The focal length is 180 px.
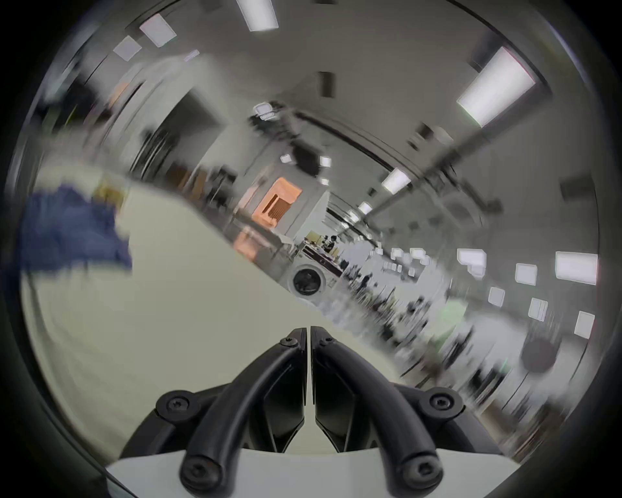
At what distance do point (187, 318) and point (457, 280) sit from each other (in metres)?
9.243

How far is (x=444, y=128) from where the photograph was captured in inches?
130.01

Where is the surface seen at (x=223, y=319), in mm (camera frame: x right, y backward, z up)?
(-264, -486, -211)

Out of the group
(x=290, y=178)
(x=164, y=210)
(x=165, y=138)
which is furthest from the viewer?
(x=290, y=178)

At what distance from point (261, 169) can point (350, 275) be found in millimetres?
6300

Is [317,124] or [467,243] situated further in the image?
[467,243]

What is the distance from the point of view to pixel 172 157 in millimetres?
4450

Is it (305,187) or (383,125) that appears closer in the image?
(383,125)

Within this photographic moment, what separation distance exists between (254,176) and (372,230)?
634.5cm

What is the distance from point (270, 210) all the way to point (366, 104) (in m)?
5.344

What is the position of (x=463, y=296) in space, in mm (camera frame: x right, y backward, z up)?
(7245, -6589, -2234)

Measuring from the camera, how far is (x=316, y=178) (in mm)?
7267

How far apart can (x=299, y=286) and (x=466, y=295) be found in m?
8.833

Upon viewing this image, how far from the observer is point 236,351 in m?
0.404

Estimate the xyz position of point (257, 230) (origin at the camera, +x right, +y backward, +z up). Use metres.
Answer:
(-0.667, -2.193, 0.231)

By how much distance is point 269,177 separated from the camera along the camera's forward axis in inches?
279.84

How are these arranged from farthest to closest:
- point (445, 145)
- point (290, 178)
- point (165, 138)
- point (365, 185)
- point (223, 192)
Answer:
point (365, 185), point (290, 178), point (223, 192), point (445, 145), point (165, 138)

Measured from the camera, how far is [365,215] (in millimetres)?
9183

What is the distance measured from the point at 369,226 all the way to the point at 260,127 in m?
6.934

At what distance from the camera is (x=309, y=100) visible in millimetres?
5493

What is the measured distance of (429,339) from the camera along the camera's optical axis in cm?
408.4

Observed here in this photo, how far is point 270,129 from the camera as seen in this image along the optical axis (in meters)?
5.561

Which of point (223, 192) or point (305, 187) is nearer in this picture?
point (223, 192)
